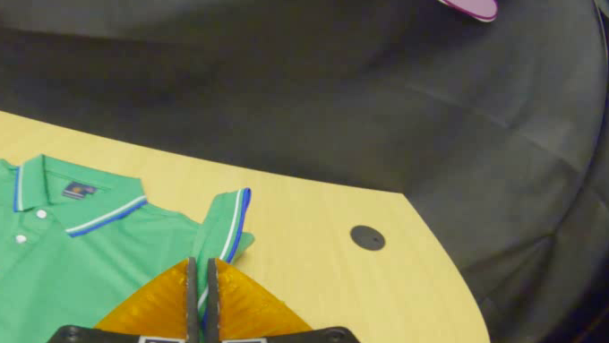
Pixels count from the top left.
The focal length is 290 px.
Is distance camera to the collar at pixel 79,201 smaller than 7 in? No
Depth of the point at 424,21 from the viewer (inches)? 13.7 in
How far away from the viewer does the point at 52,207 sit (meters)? 0.210 m
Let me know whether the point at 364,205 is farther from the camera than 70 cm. No
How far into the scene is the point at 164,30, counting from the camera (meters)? 0.328 m
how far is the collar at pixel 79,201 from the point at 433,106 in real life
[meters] 0.519 m
